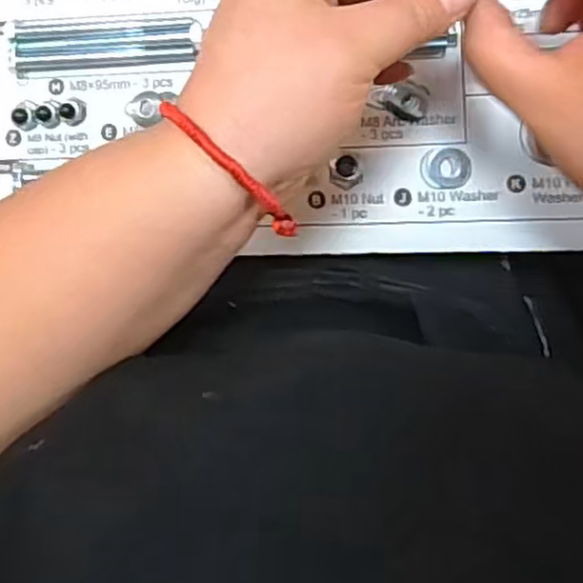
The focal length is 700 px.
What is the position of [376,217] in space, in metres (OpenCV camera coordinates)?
(0.043, -0.041, 0.369)

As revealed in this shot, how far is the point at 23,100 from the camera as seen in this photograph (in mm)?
358

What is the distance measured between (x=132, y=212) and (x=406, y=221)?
6.86 inches

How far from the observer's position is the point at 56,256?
0.24 metres

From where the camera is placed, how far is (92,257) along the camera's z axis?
241 mm

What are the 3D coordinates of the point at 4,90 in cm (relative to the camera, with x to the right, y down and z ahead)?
(-15.7, -10.9, 35.8)

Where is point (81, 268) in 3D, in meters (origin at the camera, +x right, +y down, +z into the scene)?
(-0.074, -0.009, 0.242)

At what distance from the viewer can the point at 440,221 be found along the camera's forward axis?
0.37 m

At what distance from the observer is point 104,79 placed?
1.173 ft

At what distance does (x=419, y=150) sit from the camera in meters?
0.36

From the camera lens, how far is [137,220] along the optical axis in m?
0.24

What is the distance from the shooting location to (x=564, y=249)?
1.206 ft

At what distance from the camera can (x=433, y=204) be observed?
0.37 m
